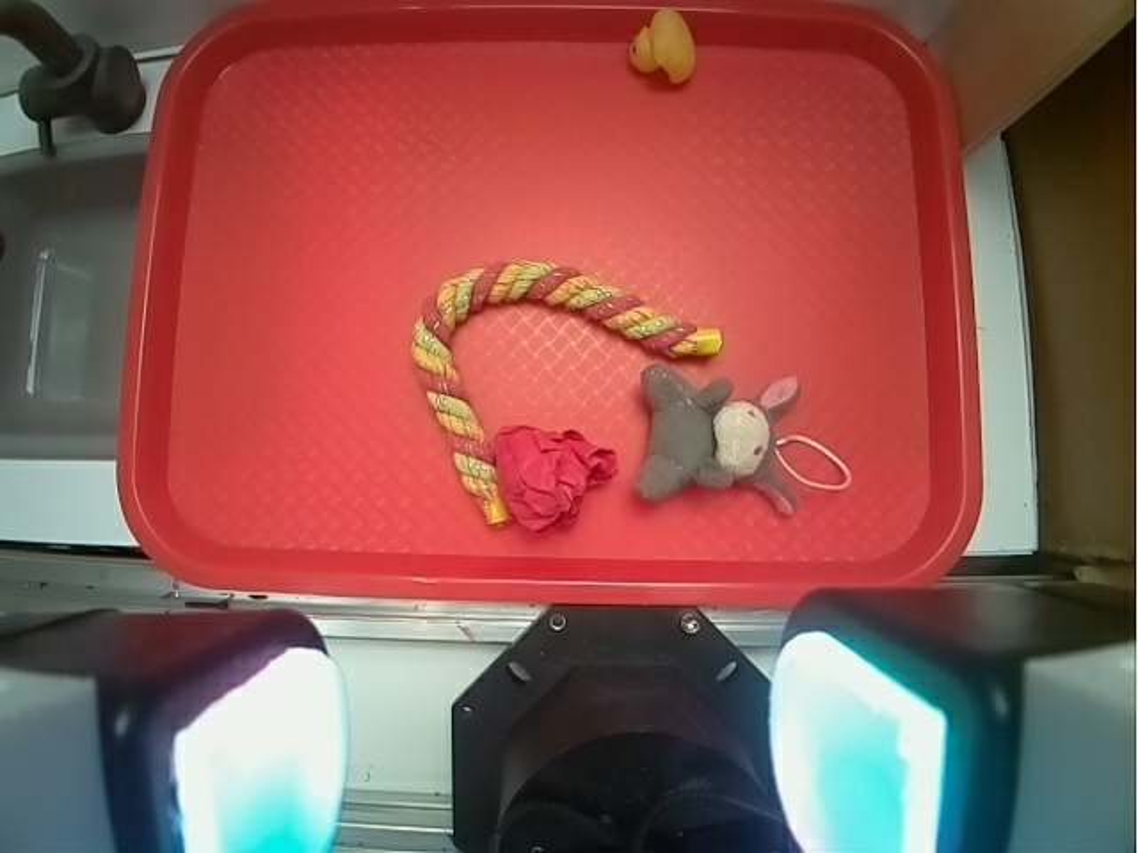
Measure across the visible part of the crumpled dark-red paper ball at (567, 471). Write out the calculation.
Real size ≈ 5.3 cm
Edge pixels: (498, 483), (615, 464)
Size in the image = sqrt((615 - 498)^2 + (483 - 464)^2) = 119 px
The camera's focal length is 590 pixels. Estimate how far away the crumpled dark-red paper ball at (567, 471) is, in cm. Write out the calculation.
Depth = focal length * real size / size in the image = 590 * 5.3 / 119 = 26.3 cm
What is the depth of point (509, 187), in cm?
29.4
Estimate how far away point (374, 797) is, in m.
0.279
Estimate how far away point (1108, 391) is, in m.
0.245
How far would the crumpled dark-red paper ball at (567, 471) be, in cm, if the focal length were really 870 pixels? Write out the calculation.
Depth = focal length * real size / size in the image = 870 * 5.3 / 119 = 38.7 cm
